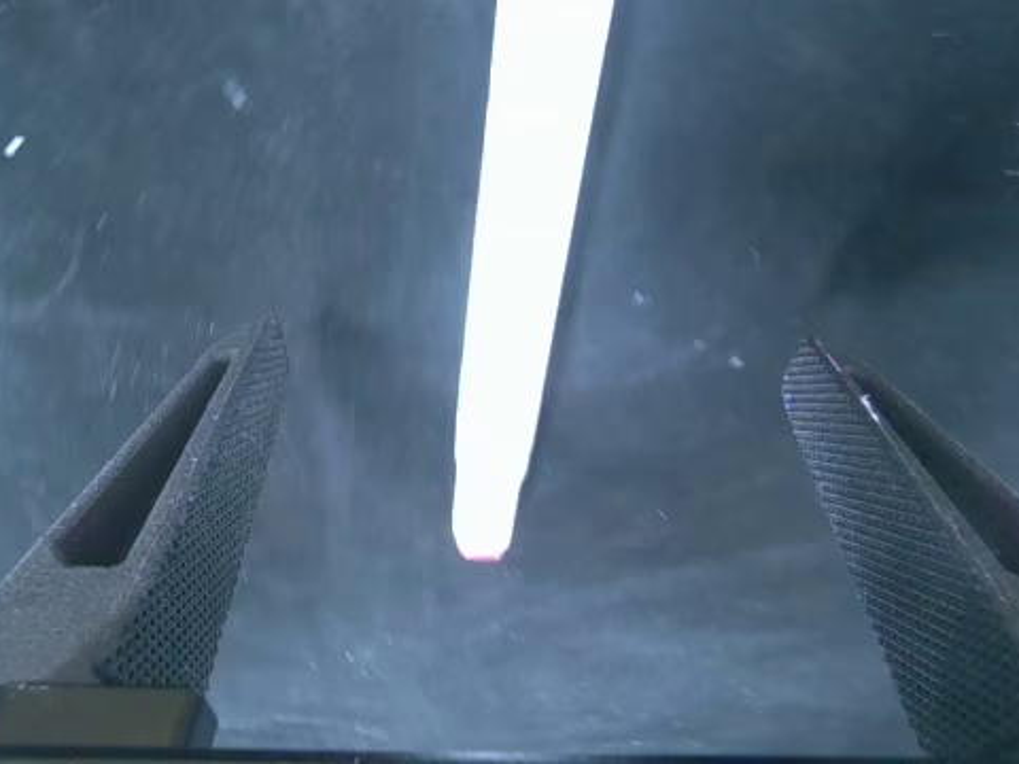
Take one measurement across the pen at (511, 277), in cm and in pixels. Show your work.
Actual span ≈ 2.0 cm
Opposite edges: (470, 273), (574, 284)
Span in the image = √((574 − 470)² + (284 − 273)²) = 105 px
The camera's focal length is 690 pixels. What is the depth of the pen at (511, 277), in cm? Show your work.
Distance = focal length × actual span / span in the image = 690 × 2.0 / 105 = 13.1 cm
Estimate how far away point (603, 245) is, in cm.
12.8
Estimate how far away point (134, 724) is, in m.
0.058
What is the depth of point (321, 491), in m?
0.170
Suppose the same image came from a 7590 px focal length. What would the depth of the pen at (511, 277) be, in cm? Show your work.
Distance = focal length × actual span / span in the image = 7590 × 2.0 / 105 = 144.6 cm
